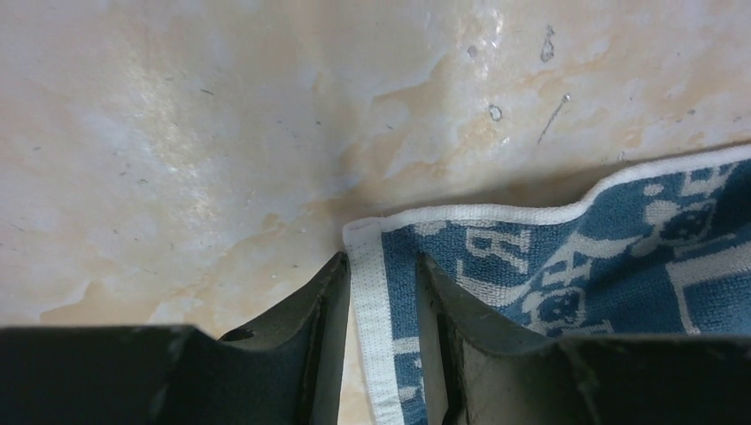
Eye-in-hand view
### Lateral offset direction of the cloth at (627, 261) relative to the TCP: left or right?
right

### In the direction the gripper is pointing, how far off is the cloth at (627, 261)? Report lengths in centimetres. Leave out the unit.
1.2

